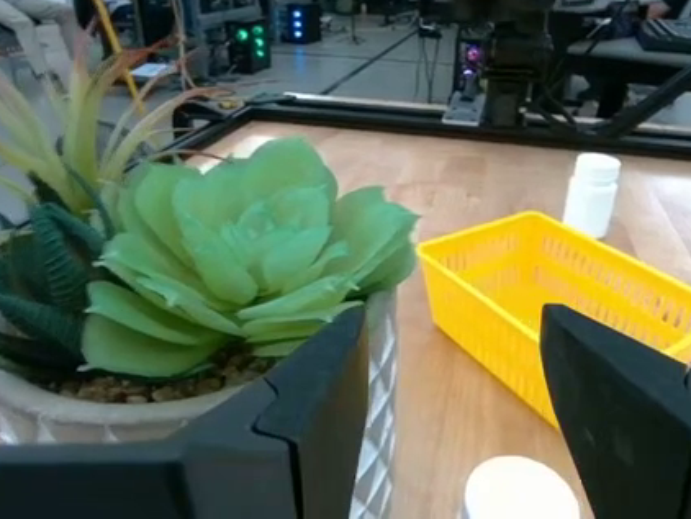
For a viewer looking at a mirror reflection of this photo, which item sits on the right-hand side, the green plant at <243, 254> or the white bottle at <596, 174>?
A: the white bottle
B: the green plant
B
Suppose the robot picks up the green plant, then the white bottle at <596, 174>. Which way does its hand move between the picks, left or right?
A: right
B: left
A
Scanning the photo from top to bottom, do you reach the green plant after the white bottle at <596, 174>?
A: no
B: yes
B
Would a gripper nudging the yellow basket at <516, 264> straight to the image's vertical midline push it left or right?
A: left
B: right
A
